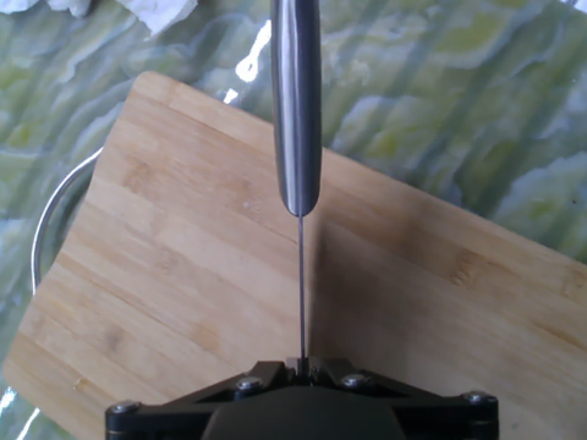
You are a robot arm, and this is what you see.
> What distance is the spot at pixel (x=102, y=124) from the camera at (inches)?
15.2 inches
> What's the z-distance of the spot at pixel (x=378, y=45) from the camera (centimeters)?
32.9 centimeters
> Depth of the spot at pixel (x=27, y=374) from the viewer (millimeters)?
366 millimeters
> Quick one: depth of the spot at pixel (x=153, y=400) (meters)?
0.335 meters
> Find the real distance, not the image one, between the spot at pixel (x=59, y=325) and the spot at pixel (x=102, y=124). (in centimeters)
13.8 centimeters
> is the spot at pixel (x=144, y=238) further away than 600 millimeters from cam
no
